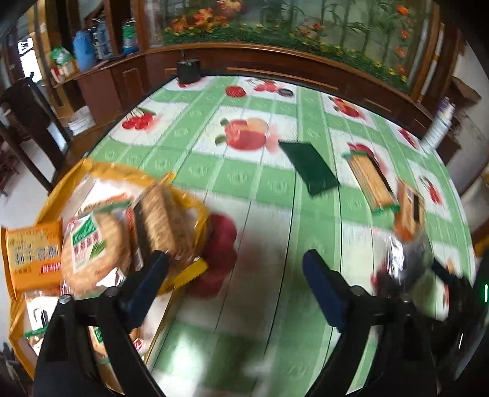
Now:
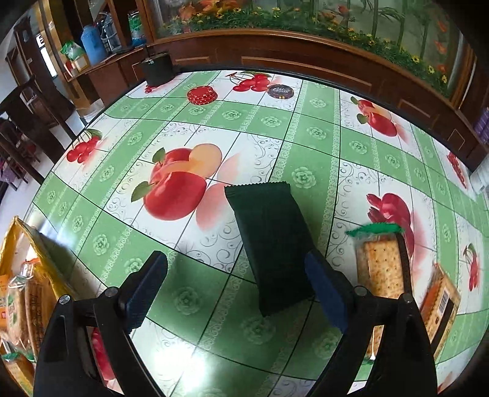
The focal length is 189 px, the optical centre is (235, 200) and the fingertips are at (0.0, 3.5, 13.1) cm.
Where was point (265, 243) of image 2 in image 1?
[307, 162]
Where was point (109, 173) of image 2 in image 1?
[184, 132]
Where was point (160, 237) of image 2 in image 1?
[248, 160]
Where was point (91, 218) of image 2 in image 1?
[179, 158]
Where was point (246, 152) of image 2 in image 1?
[279, 122]
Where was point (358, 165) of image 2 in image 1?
[338, 130]
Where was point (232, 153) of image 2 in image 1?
[272, 122]
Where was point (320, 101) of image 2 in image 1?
[310, 98]
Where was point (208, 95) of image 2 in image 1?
[241, 92]
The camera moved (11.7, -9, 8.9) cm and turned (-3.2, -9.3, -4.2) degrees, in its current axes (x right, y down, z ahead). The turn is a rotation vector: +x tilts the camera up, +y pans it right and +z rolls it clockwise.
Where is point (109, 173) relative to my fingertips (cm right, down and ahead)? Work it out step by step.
In image 1: (184, 132)
Lens distortion: too large to triangulate
Depth by eye: about 17.8 cm
Right of the camera: about -14.2 cm
Down from the camera: about -3.0 cm
Offset = (right, down, depth) - fingertips = (-14.2, -3.0, 17.8) - (0.0, 3.5, 13.1) = (-14.2, -6.5, 4.7) cm
Is that point where the fingertips would close? no
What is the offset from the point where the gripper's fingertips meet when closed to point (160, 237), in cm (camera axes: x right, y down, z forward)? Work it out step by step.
In image 1: (248, 160)
Lens distortion: small
Corrected for the turn = (248, 160) rotated by (3.2, 9.3, 4.2) degrees = (283, 150)
Parallax in x = 283 - 160 = 123 px
Pixels from centre = 283 - 235 = 48 px
Depth = (focal length * move right - pixels from centre * move ahead) / parallax = (189 * 11.7 - 48 * 8.9) / 123 = (2211.3 - 427.2) / 123 = 1784.1 / 123 = 14.5 cm
Right of the camera: about -6.1 cm
Down from the camera: about 3.0 cm
Offset = (right, down, depth) - fingertips = (-6.1, 3.0, 14.5) - (0.0, 3.5, 13.1) = (-6.1, -0.5, 1.4) cm
Is that point where the fingertips would close? no
